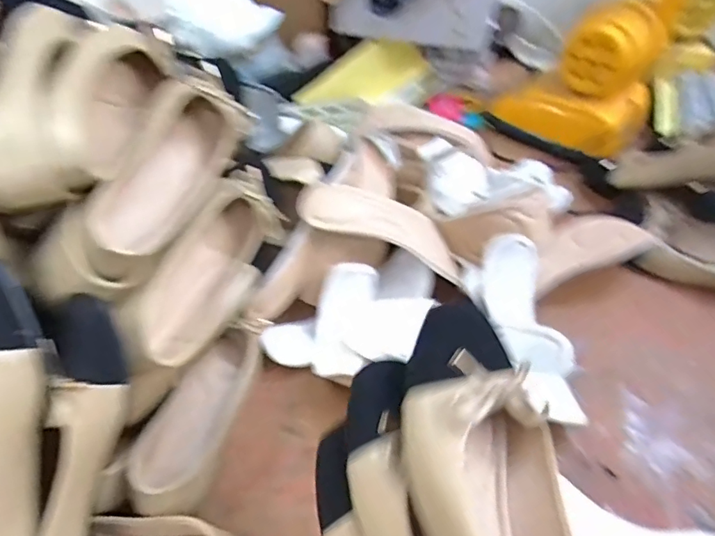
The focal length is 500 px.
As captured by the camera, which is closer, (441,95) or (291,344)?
(291,344)

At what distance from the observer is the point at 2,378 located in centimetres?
29.6

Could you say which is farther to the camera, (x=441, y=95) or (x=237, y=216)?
(x=441, y=95)

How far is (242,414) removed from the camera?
0.49m

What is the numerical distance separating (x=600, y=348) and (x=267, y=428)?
0.36m

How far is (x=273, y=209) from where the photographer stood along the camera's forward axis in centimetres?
49.0

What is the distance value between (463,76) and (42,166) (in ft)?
2.75

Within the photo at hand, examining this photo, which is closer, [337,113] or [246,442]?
[246,442]

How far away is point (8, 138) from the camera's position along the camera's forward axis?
0.34 m

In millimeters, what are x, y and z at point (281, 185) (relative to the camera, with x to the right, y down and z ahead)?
(-82, -89, 540)

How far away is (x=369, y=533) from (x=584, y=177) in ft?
2.08

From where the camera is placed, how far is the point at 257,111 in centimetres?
64.8

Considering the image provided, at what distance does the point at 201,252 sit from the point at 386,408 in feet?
0.79

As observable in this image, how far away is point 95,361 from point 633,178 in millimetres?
677

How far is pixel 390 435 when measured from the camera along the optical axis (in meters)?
0.29

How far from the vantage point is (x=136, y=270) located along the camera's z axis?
0.38 metres

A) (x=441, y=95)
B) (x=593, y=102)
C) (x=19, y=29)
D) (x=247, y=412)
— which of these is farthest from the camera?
(x=441, y=95)

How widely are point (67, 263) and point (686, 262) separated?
0.64 m

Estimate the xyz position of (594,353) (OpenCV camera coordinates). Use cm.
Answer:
(25.2, 9.1, 53.1)

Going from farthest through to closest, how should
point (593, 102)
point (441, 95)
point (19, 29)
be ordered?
point (441, 95) > point (593, 102) > point (19, 29)

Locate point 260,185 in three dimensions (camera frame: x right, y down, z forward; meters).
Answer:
(-0.094, -0.080, 0.482)

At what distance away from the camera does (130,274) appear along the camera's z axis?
1.245ft

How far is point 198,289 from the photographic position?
44.2 centimetres
